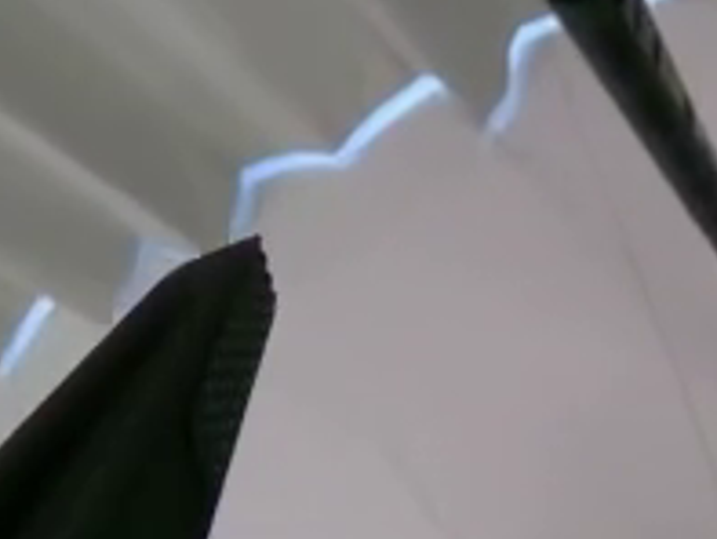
Query: Need depth of point (x=329, y=333) from the camera.
A: 1.40 metres
B: 2.36 metres
C: 6.71 metres
D: 3.98 metres
Result: A
Query: How far off is point (x=70, y=27) from whoever took this picture?
A: 1.29 metres
B: 0.58 metres
C: 0.87 metres
Result: A
Query: How far back from the lens is point (x=525, y=216)?
A: 0.83 metres
B: 1.32 metres
C: 3.37 metres
D: 2.11 metres
Result: B
Query: Please report the distance between the lens and point (x=478, y=362).
A: 1.27 metres
B: 0.86 metres
Result: A
Query: point (x=56, y=158) further than 3 metres from cam
A: No
B: Yes
Result: A
Query: I need to know if point (x=456, y=151) is closer than 3.3 metres to the camera.
A: Yes
B: No
Result: A
